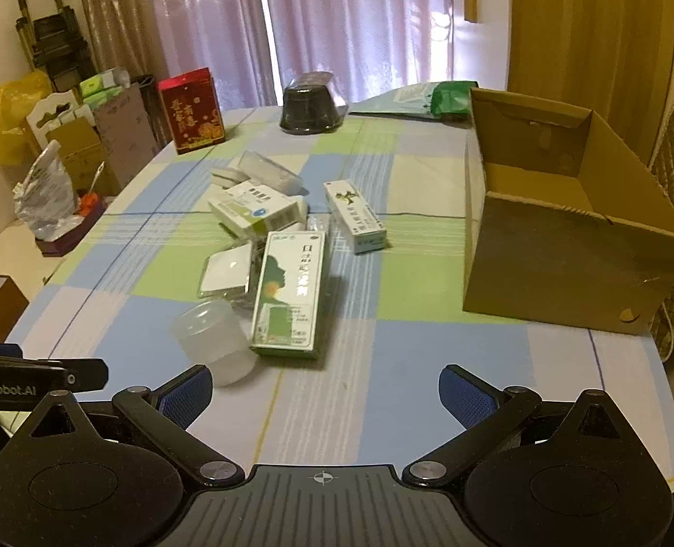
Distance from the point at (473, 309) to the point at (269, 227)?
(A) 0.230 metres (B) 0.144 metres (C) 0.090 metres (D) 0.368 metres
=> (A)
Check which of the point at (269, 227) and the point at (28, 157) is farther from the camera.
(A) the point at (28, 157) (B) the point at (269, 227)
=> (A)
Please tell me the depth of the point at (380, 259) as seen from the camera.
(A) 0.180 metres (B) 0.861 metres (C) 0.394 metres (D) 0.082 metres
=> (C)
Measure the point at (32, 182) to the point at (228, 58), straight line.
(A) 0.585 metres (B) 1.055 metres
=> (B)
